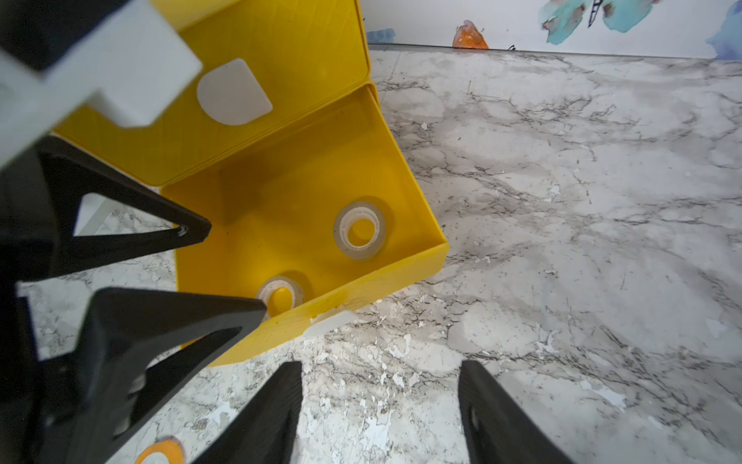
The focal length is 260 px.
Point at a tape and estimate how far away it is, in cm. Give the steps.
Pixel: (359, 211)
Edges: (359, 201), (359, 260)
Apparent size = 260 - 201 = 59 px
Physical size ~ 4.7 cm
Depth = focal length * physical size / apparent size = 260 * 4.7 / 59 = 20.7 cm
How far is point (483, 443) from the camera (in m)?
0.08
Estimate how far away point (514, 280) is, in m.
0.27
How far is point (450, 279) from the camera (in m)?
0.28
